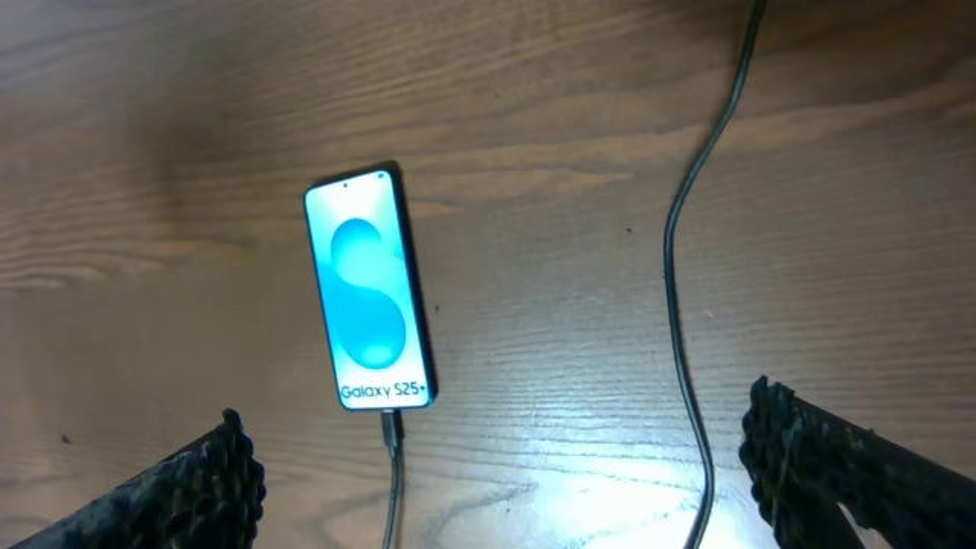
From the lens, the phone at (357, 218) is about 32.7 cm away.
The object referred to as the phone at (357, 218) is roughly 15.8 cm long.
